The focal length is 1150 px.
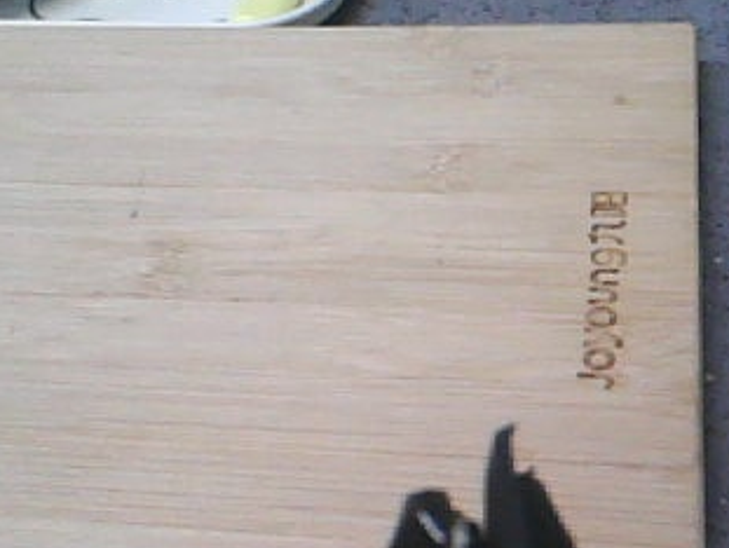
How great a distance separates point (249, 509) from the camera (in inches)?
10.11

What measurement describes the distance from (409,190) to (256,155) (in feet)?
0.166

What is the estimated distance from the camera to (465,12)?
417 millimetres

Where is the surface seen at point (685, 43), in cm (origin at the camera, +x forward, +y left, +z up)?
(35.7, -10.1, 7.3)

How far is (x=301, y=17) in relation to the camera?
1.325 ft

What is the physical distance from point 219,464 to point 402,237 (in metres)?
0.082

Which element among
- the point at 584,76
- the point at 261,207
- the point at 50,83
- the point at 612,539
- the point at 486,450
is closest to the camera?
the point at 612,539

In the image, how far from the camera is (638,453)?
251 millimetres

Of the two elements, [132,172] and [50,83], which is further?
[50,83]

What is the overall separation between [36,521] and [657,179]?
18.0 cm

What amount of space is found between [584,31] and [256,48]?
0.109 metres

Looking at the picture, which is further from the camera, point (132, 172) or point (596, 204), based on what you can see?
point (132, 172)

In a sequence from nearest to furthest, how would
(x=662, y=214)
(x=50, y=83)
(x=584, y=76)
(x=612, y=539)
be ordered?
(x=612, y=539)
(x=662, y=214)
(x=584, y=76)
(x=50, y=83)

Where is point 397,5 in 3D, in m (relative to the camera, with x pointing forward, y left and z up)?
(0.427, -0.012, 0.099)

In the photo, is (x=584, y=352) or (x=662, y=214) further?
(x=662, y=214)

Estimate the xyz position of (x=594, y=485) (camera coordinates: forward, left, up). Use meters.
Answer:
(0.247, -0.050, -0.046)

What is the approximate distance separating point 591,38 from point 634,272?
0.107 metres

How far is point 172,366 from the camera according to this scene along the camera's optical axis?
11.43 inches

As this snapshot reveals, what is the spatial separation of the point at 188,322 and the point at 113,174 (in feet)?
0.231

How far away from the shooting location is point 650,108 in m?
0.336

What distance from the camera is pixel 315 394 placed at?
0.277m

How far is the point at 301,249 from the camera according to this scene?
1.031 ft

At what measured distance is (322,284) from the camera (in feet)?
0.996
